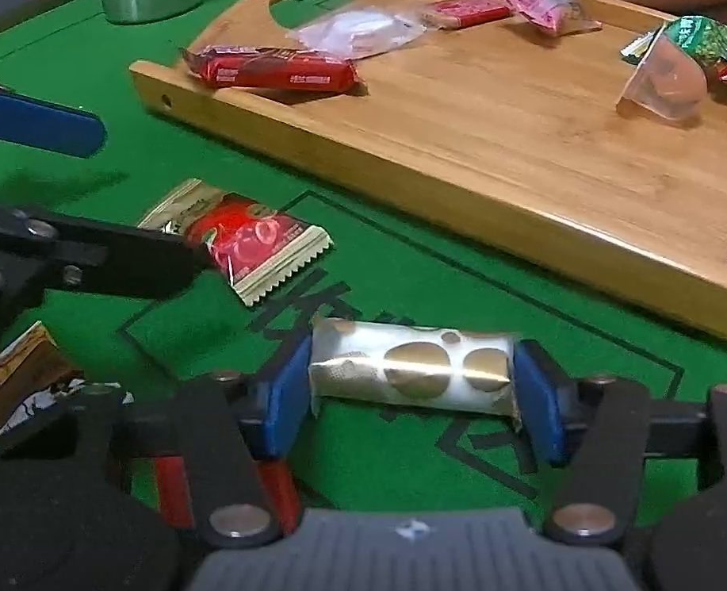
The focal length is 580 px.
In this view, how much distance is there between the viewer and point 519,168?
0.230m

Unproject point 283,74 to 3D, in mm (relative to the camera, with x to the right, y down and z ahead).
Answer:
(-38, -100, 256)

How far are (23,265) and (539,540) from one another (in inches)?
4.35

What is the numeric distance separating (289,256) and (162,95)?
0.130 m

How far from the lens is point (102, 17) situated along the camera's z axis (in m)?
0.416

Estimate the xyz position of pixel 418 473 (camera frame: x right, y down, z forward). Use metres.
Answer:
(0.014, 0.048, 0.154)

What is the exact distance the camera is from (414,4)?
0.374 metres

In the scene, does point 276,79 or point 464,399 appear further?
point 276,79

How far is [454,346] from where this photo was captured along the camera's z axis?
5.83 inches

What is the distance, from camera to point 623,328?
183 millimetres

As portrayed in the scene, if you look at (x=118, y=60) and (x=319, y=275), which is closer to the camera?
(x=319, y=275)

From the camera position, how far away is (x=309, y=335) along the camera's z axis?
0.444 feet

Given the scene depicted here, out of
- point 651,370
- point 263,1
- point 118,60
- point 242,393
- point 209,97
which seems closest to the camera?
point 242,393

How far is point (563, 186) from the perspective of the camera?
0.725 ft

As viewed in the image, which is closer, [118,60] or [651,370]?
[651,370]

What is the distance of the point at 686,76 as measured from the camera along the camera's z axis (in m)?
0.238

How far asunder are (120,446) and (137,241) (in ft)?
0.241

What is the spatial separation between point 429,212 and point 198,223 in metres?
0.084

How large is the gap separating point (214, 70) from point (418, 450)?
0.595 feet

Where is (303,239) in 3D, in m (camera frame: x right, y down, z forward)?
(-0.021, -0.020, 0.208)

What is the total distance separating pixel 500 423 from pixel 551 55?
0.238 metres

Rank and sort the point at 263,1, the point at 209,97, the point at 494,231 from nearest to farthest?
the point at 494,231, the point at 209,97, the point at 263,1

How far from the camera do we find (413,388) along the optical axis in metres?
0.149
